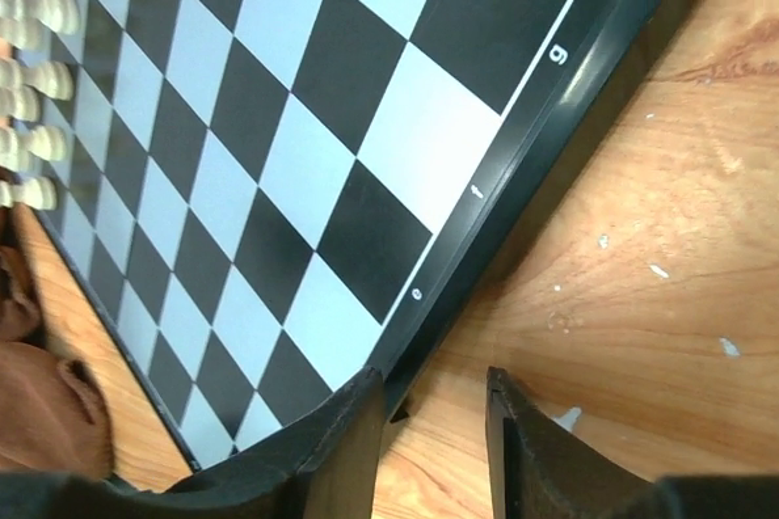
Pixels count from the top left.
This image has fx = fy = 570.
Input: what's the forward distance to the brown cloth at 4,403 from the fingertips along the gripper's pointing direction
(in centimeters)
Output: 9.1 cm along the approach axis.
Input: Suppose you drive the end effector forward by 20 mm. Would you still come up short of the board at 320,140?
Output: Yes.
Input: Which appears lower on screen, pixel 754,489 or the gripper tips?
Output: Pixel 754,489 is lower in the frame.
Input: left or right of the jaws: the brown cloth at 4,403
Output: Confirmed: left.
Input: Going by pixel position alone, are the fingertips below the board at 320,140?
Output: Yes.
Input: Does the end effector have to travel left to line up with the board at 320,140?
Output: Yes.
